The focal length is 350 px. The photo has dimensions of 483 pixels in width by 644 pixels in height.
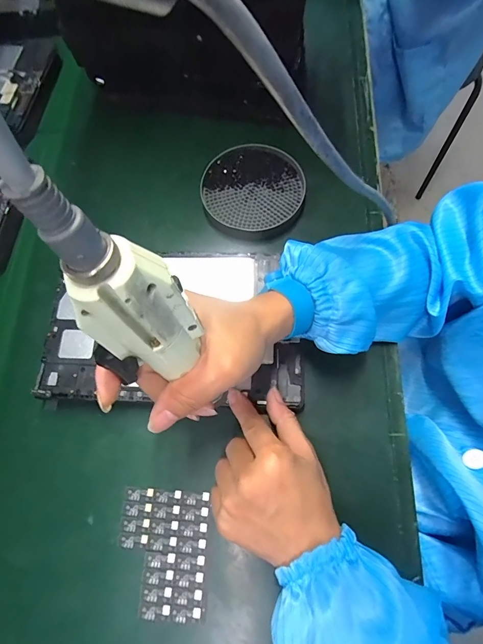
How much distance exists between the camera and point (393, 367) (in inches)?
13.25

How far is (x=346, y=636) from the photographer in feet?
0.66

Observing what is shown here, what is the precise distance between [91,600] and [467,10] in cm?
92.0

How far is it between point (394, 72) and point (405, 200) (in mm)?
470

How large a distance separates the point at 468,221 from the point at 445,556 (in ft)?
0.97

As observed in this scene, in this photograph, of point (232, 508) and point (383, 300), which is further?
point (383, 300)

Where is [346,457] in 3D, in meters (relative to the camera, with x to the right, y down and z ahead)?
(0.094, 0.121, 0.309)

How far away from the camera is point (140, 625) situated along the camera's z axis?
0.27m

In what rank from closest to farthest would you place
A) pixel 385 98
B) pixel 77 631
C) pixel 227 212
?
pixel 77 631, pixel 227 212, pixel 385 98

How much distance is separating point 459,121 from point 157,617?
109.1 centimetres

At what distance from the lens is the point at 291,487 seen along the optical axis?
23.8cm

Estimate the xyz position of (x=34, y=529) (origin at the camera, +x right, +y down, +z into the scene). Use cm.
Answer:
(-18.1, 18.2, 30.3)

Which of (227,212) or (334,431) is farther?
(227,212)

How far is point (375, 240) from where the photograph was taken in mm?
291

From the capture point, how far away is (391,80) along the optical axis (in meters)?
0.67

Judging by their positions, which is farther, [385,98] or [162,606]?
[385,98]

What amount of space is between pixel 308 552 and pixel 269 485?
51mm

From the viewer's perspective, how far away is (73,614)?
0.911ft

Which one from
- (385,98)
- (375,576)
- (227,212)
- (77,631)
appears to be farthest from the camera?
(385,98)

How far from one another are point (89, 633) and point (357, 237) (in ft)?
1.27

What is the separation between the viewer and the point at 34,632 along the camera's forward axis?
275 mm

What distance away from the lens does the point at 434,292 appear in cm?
29.2

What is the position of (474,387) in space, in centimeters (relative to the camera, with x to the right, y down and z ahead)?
(21.2, 5.9, 31.7)
